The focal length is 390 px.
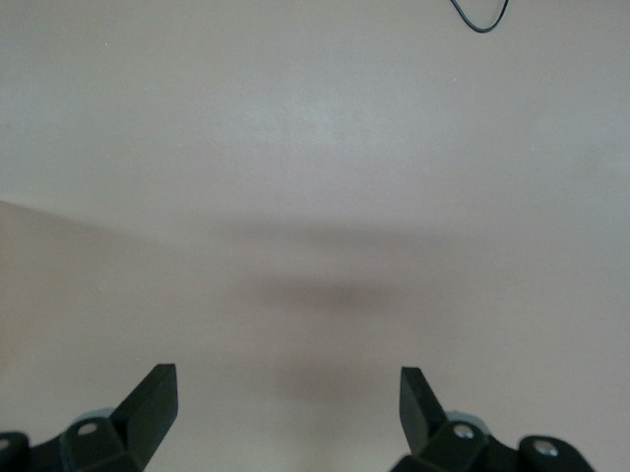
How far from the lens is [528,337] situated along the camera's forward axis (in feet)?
1.96

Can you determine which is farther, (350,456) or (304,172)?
(350,456)

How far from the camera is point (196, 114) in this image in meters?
0.54

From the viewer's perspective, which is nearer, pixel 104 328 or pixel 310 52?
pixel 310 52

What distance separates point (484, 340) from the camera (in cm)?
60.0

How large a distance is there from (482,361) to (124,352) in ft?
1.80

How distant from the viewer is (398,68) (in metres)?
0.53

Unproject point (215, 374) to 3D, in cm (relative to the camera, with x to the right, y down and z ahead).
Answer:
(-16.4, 21.9, 60.6)

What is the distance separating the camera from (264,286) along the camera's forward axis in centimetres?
58.5

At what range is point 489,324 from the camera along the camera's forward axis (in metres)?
0.59

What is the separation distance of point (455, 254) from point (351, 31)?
1.128ft

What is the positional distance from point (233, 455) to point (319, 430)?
0.14m

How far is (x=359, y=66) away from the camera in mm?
532

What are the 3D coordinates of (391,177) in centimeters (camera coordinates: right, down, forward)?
(10.0, -7.9, 55.6)

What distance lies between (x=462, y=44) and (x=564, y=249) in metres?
0.33

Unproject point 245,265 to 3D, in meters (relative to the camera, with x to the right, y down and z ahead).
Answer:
(-0.112, 0.047, 0.580)

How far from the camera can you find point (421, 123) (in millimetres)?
544

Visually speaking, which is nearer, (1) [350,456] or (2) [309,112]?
(2) [309,112]

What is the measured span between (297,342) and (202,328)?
0.482 feet

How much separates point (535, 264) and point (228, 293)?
45.6 centimetres

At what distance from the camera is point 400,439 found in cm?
70.5
